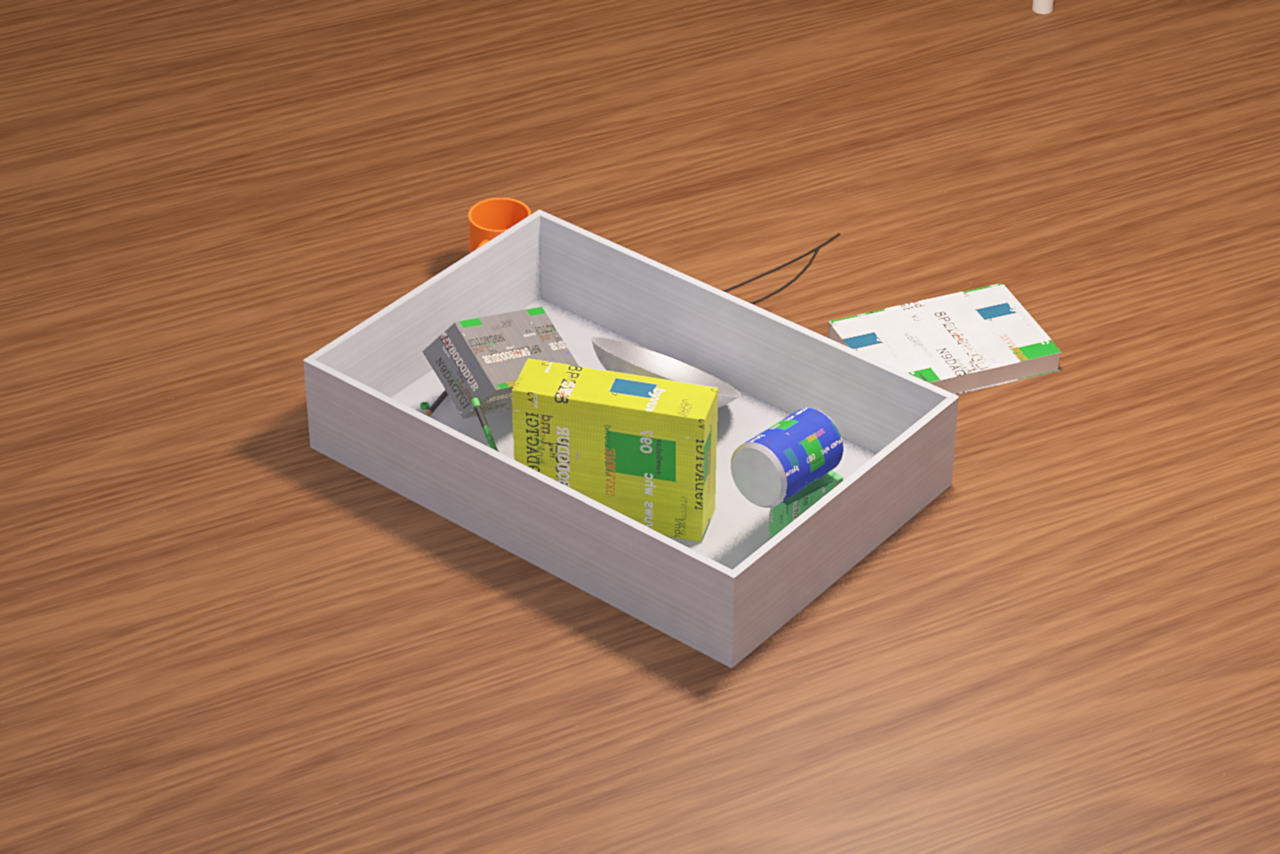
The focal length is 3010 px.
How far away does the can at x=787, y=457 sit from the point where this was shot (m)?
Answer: 3.14 metres.
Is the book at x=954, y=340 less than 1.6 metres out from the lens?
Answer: No.
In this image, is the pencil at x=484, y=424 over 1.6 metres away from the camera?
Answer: Yes.
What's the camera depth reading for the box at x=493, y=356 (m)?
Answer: 3.32 metres.
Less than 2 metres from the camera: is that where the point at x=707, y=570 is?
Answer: No.
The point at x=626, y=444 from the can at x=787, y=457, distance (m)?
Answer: 0.18 metres.
